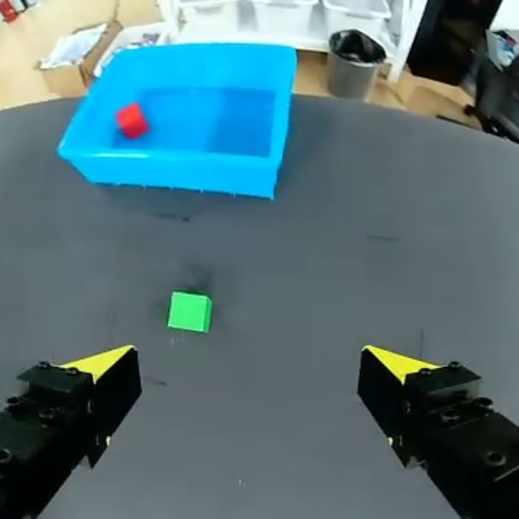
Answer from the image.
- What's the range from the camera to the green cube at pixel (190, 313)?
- The distance between the lens and the green cube at pixel (190, 313) is 23.9 cm.
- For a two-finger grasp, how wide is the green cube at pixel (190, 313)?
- Width-wise, the green cube at pixel (190, 313) comes in at 3.6 cm.
